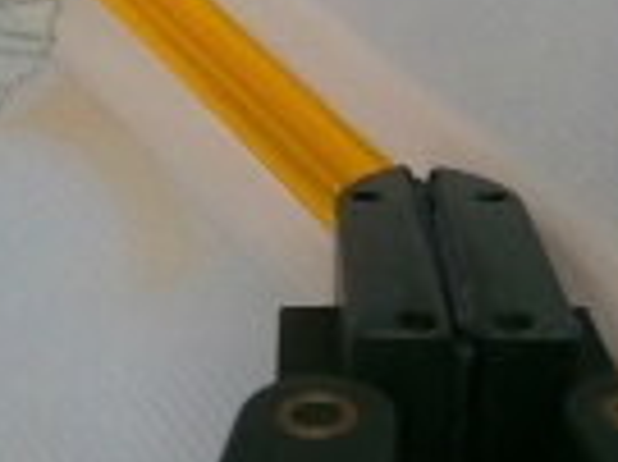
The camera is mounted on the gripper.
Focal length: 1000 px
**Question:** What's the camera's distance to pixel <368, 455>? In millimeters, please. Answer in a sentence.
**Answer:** Seen from the camera, pixel <368, 455> lies at a depth of 65 millimeters.

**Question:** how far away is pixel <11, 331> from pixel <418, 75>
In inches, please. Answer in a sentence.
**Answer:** Going straight from pixel <418, 75> to pixel <11, 331> covers 2.3 inches.

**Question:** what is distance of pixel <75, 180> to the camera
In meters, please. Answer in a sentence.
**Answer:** The z-distance from the camera to pixel <75, 180> is 0.128 meters.

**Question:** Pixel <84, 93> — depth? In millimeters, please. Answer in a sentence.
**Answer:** Relative to the camera, pixel <84, 93> sits at a depth of 132 millimeters.

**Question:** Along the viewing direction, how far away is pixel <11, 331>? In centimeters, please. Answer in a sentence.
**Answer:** In this image, the depth of pixel <11, 331> is roughly 12.3 centimeters.

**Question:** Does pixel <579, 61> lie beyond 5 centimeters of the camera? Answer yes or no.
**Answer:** yes

